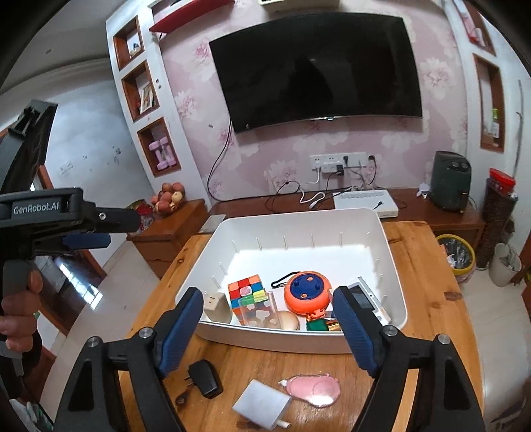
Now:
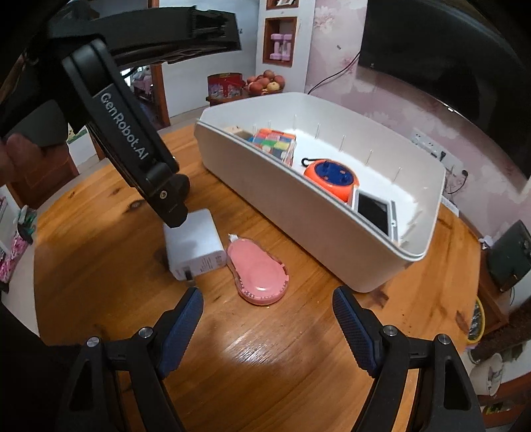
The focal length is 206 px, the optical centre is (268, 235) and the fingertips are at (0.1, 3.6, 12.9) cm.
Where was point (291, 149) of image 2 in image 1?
[267, 293]
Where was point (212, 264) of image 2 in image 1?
[287, 406]
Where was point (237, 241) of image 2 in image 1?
[288, 383]
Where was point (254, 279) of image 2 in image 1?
[319, 395]
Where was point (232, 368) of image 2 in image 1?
out of view
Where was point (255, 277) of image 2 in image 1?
[320, 394]
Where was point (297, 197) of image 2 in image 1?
[312, 340]
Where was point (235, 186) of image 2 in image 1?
[247, 345]
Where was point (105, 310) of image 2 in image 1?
out of view
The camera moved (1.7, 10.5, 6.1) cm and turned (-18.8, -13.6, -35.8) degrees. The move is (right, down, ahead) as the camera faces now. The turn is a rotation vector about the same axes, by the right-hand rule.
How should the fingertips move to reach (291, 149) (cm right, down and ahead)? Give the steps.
In image 1: (267, 293)
Lens distortion: too large to triangulate
Depth: about 24.6 cm
Right of the camera: about 2.9 cm
Down from the camera: about -10.9 cm
Offset = (right, down, depth) - fingertips = (2.9, -10.9, 24.6) - (0.1, 3.6, 12.9) = (2.8, -14.5, 11.7) cm
Between the fingers? no
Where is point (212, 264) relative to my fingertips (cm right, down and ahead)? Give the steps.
In image 1: (287, 406)
Lens distortion: too large to triangulate
Depth: about 18.4 cm
Right of the camera = (x - centre x) * depth / focal length = (212 - 268) * 18.4 / 206 = -5.0 cm
Down from the camera = (y - centre y) * depth / focal length = (264 - 235) * 18.4 / 206 = 2.6 cm
Offset = (right, down, depth) - fingertips = (-5.0, 2.6, 18.4) - (0.1, 3.6, 12.9) = (-5.1, -1.0, 5.5) cm
Between the fingers? no
